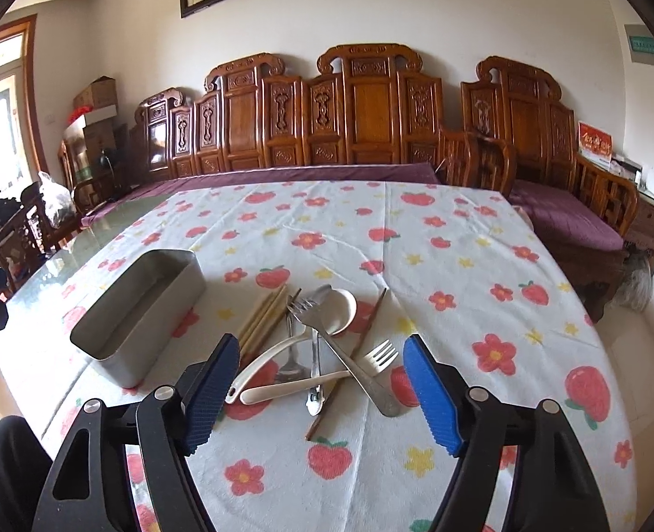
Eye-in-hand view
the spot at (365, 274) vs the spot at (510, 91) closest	the spot at (365, 274)
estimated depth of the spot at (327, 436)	194 millimeters
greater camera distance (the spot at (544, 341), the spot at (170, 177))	the spot at (170, 177)
